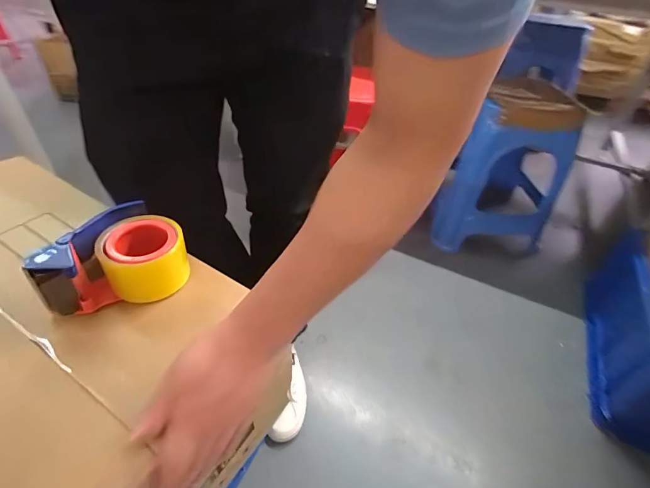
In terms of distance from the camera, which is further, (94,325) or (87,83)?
(87,83)

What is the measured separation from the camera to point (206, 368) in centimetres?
31.8

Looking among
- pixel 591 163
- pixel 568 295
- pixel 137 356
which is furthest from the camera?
pixel 591 163

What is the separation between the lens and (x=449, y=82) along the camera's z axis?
0.764ft

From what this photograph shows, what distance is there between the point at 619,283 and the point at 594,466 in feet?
1.548

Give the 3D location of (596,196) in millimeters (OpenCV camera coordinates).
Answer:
(1305, -228, 1737)

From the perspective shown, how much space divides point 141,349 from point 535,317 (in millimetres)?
1075

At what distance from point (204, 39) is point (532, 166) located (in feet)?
4.258

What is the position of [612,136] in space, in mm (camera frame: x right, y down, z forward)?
(1535, -572, 1932)

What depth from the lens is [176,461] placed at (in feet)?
1.012

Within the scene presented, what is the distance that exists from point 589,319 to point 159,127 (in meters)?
1.259

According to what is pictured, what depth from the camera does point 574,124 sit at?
1.133 m

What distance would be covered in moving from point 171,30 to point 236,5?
86 mm

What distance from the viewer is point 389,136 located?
256 mm

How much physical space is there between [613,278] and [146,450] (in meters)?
1.211

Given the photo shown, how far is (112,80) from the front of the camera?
17.65 inches

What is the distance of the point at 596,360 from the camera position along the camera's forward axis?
0.988 meters

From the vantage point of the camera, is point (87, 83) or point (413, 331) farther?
point (413, 331)

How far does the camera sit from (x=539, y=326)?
1046 millimetres

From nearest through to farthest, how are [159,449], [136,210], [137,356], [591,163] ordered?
1. [159,449]
2. [137,356]
3. [136,210]
4. [591,163]

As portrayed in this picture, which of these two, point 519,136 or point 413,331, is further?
point 519,136

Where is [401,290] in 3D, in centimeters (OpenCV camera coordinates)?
(21.2, 12.8, 100.4)

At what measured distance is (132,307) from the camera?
408 mm
